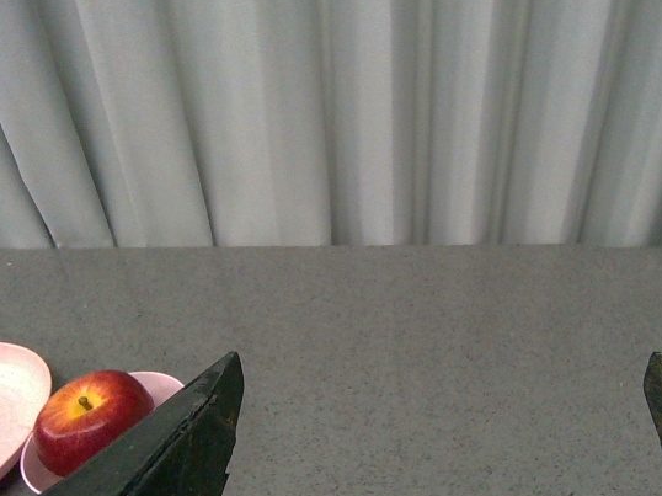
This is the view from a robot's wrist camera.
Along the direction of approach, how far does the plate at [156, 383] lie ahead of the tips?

I'd say 24.5 centimetres.

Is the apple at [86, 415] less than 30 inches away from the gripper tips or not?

yes

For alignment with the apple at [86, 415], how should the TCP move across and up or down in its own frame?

It's 23.4 centimetres left and 21.1 centimetres down.

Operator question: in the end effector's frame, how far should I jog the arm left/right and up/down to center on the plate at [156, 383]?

Move 22.2 centimetres left and 25.0 centimetres down.

